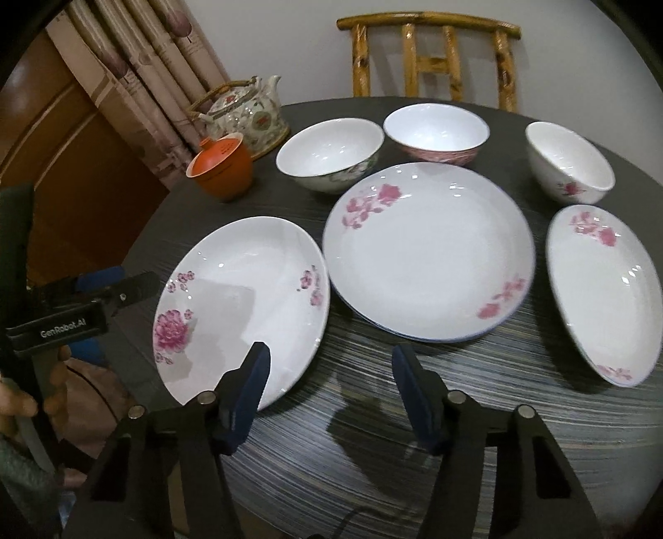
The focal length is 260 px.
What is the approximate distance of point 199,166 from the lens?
25.8 centimetres

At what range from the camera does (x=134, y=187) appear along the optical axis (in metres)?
0.655

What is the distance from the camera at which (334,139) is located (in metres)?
0.252

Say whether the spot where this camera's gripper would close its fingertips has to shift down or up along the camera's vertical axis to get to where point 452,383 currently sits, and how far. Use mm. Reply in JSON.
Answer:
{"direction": "down", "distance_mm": 32}

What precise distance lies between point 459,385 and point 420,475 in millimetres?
66

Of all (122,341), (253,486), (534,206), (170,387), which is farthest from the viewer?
(122,341)

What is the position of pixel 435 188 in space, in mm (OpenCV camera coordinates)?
(92, -80, 204)

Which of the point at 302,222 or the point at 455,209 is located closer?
the point at 455,209

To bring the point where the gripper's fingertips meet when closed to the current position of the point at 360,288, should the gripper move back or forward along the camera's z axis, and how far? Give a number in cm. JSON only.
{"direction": "forward", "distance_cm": 4.7}

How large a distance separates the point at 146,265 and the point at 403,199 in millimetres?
364

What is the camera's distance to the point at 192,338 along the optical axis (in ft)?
0.686

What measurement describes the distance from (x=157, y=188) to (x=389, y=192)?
0.919m

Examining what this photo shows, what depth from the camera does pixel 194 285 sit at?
23.2 cm

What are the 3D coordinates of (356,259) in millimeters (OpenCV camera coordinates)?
(19, -15, 194)

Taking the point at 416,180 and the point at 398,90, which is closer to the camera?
the point at 416,180

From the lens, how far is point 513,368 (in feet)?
0.446

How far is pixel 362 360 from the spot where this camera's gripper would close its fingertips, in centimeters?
5.2

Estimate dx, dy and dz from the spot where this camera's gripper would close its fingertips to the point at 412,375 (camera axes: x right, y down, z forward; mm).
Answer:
(29, -1, -42)

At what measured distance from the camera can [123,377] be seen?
226 mm

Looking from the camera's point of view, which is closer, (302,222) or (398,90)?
(302,222)

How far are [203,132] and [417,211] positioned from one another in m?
0.811

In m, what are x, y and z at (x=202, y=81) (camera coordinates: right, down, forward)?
(-0.423, -0.650, 0.567)

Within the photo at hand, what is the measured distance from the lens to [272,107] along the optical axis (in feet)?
1.004

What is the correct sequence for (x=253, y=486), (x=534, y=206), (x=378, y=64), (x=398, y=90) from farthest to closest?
(x=398, y=90), (x=378, y=64), (x=534, y=206), (x=253, y=486)

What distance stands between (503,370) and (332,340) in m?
0.128

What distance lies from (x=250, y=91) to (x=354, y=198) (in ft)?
0.831

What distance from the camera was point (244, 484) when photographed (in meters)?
0.143
